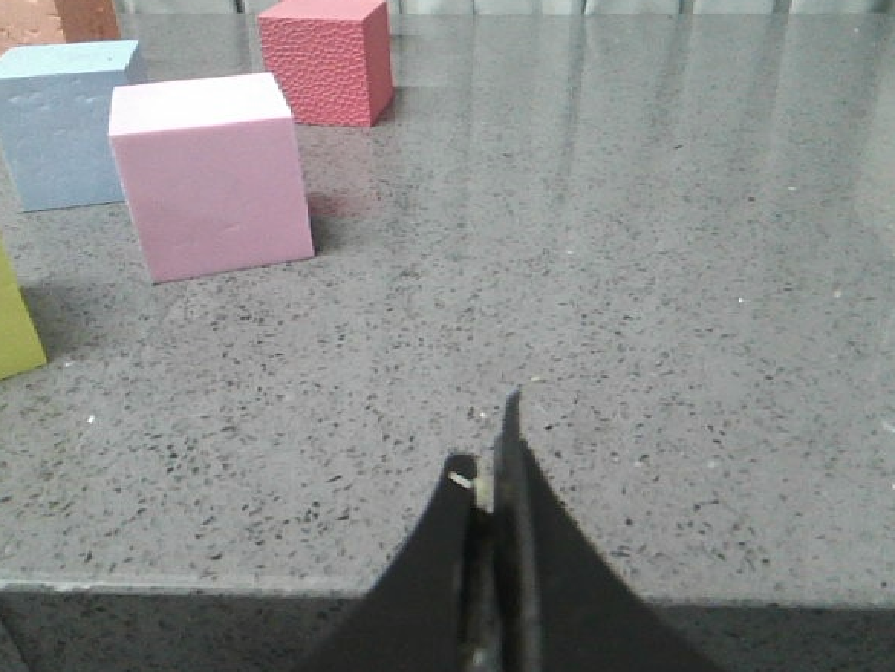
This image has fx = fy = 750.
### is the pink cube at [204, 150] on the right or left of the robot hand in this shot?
left

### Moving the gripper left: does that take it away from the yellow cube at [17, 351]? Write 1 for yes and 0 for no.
0

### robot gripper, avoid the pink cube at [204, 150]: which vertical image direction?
down

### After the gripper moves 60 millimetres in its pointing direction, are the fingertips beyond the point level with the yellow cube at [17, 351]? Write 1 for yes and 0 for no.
0

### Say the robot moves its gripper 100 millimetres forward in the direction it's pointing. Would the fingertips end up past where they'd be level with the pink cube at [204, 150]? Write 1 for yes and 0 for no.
0

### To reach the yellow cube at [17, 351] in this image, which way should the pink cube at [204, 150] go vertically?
down

